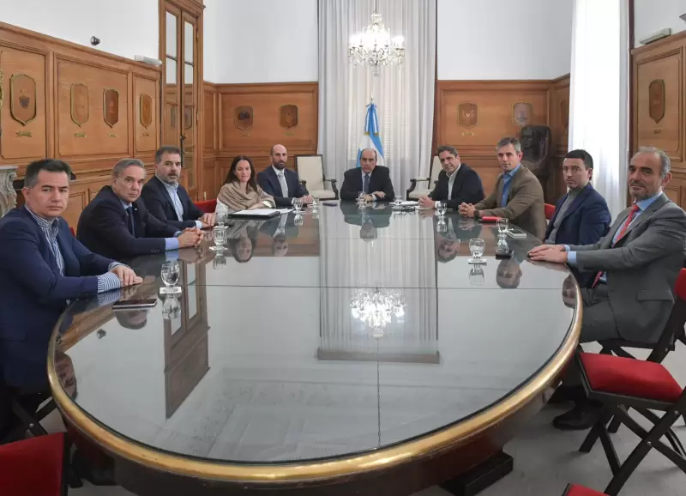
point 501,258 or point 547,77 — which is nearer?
point 501,258

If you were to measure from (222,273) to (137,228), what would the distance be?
1117 mm

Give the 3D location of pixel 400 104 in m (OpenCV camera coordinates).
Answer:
(0.92, -2.29, 10.40)

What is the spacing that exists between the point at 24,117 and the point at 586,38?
6.73m

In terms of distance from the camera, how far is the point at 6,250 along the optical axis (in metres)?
2.40

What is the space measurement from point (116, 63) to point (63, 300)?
18.9ft

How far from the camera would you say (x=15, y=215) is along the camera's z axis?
2521mm

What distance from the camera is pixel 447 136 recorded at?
10.4 metres

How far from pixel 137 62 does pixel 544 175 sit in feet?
19.4

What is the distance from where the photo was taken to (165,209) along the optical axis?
4703mm

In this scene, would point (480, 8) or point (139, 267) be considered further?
point (480, 8)

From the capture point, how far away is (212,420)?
1.33m

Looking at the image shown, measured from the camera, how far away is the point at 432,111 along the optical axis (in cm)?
1038

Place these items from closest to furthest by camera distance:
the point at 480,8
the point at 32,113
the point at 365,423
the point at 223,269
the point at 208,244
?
the point at 365,423, the point at 223,269, the point at 208,244, the point at 32,113, the point at 480,8

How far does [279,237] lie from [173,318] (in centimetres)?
206

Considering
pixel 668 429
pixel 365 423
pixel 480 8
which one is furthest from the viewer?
pixel 480 8

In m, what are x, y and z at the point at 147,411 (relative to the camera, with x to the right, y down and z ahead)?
(-0.41, 0.34, 1.38)

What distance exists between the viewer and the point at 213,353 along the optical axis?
5.74 ft

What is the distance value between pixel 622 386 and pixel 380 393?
130 cm

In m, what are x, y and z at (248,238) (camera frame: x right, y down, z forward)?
(-0.59, -0.06, 4.05)

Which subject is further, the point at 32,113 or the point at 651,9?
the point at 651,9

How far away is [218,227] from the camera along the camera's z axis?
3812 mm

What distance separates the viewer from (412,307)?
7.45 ft
